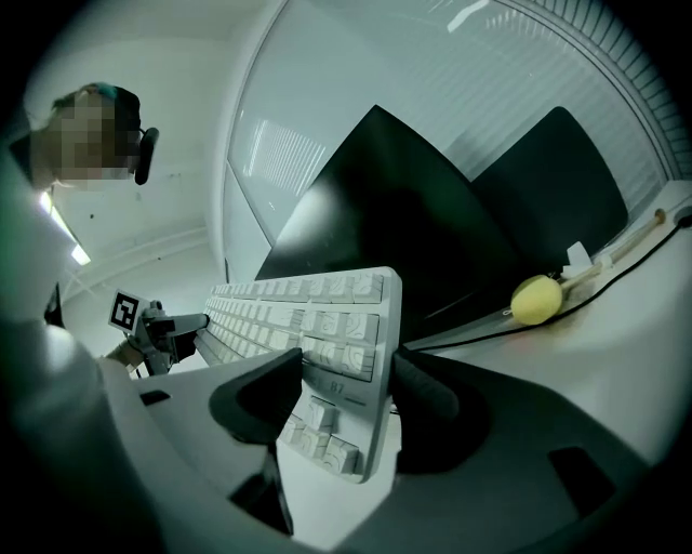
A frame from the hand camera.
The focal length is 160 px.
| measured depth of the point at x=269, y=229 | 87 centimeters |
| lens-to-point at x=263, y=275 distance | 51 centimeters |
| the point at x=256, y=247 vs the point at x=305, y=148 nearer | The point at x=305, y=148 |
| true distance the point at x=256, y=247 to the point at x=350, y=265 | 101 centimeters |
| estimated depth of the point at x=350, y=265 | 32 centimeters |
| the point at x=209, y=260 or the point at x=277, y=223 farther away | The point at x=209, y=260 |
